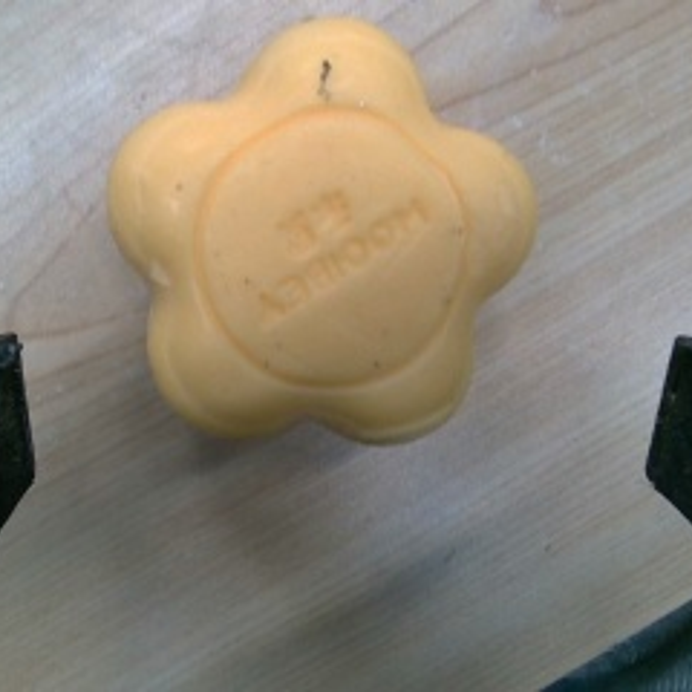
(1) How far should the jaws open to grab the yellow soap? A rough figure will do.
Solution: 6 cm
